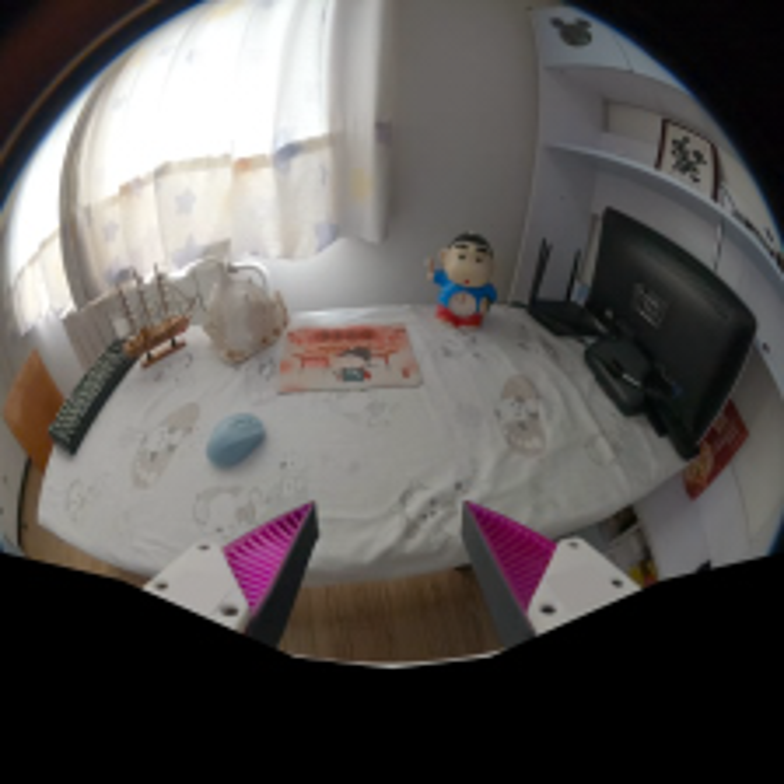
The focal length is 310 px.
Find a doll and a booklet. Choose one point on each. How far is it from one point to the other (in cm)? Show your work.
Doll: at (467, 278), depth ≈ 59.2 cm
Booklet: at (348, 355), depth ≈ 59.5 cm
Offset in the image plane ≈ 29.1 cm
Depth offset = 59.5 - 59.2 = 0.3 cm
Total distance = √(offset in the image plane² + depth offset²) = √(29.1² + 0.3²) = 29.1 cm
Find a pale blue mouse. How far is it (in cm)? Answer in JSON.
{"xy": [239, 442], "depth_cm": 39.6}
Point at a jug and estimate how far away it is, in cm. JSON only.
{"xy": [232, 309], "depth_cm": 51.3}
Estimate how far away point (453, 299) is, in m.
0.65
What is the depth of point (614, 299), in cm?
58.3
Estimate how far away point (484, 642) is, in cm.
78.6
